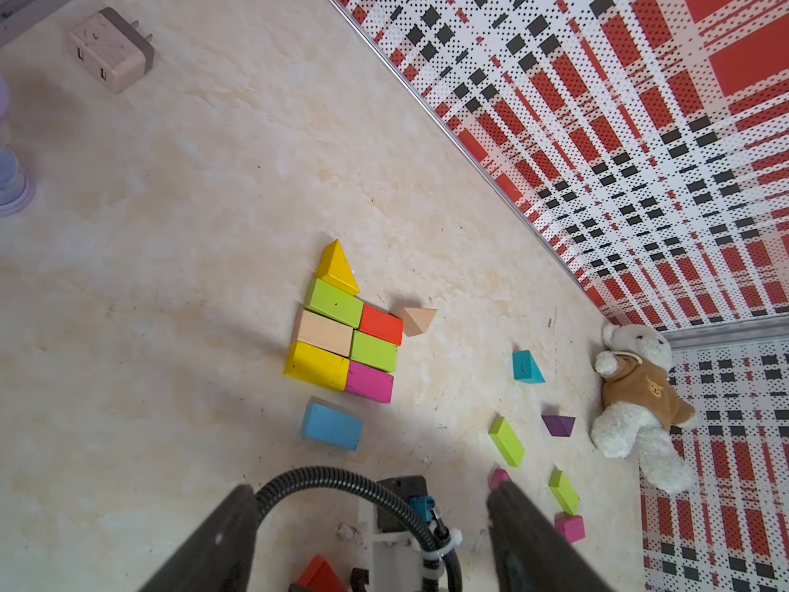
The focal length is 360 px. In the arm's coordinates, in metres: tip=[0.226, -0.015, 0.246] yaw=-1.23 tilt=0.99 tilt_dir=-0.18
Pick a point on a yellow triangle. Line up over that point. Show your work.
Yellow triangle: pixel (334, 273)
Going straight down, the gripper lands at: (187, 461)
Error right in the picture ≈ 0.103 m
Error up in the picture ≈ 0.161 m
Picture right, in the arm's axes = (cos(yaw), sin(yaw)) = (cos(-1.23), sin(-1.23)) = (0.334, -0.942)
Picture up, in the arm's axes = (-sin(yaw), cos(yaw)) = (0.942, 0.334)
Move = error right * picture right + error up * picture up = 0.103 * (0.334, -0.942) + 0.161 * (0.942, 0.334) = (0.186, -0.043) m
Target = tip + move = (0.226, -0.015) + (0.186, -0.043) = (0.412, -0.058) m
Length of the move = sqrt(0.186^2 + (-0.043)^2) = 0.191 m
Lined up before the move (within 0.02 m)? 0.191 >= 0.02, so no
